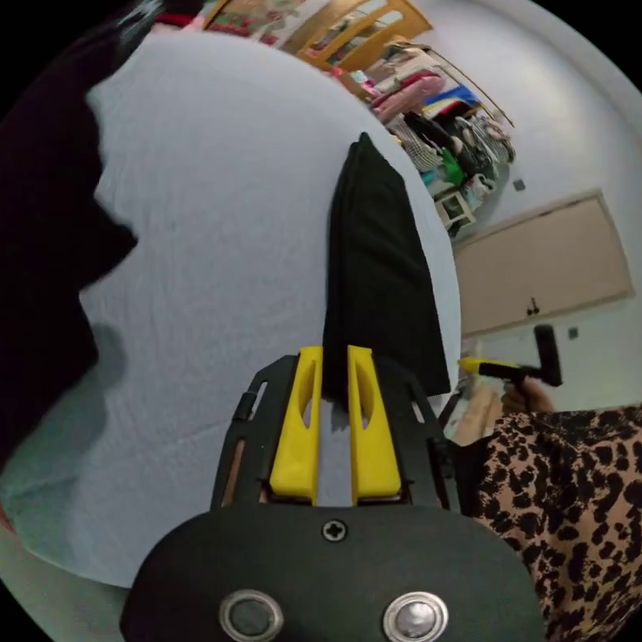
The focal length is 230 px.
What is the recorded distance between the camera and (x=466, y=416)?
1380mm

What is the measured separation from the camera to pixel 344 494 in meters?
0.206

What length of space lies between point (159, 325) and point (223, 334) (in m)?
0.054

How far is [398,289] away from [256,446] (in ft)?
1.145

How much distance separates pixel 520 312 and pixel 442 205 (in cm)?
134.3

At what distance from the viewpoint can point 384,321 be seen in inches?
12.74

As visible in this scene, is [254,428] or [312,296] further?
[312,296]

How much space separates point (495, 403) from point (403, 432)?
7.095 feet

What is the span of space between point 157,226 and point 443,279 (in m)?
0.608

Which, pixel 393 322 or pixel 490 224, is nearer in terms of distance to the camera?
pixel 393 322

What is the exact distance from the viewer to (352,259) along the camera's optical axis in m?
0.314

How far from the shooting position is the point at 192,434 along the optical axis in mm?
146

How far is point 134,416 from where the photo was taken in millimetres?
124

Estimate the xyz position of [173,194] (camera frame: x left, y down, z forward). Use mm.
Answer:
(149, -133, 188)

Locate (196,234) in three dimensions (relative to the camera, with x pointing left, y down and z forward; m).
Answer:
(0.118, -0.085, 0.194)

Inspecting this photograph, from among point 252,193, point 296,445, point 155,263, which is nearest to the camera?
point 296,445

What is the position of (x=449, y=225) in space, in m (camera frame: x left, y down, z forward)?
(-1.212, -0.967, 1.914)

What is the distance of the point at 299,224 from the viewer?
11.04 inches

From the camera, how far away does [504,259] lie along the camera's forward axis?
183.7 cm

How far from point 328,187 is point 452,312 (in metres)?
0.427

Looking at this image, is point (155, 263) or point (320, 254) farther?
point (320, 254)

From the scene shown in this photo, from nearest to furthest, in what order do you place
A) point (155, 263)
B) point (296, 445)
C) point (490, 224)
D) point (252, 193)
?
point (296, 445) → point (155, 263) → point (252, 193) → point (490, 224)

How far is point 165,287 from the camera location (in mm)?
166
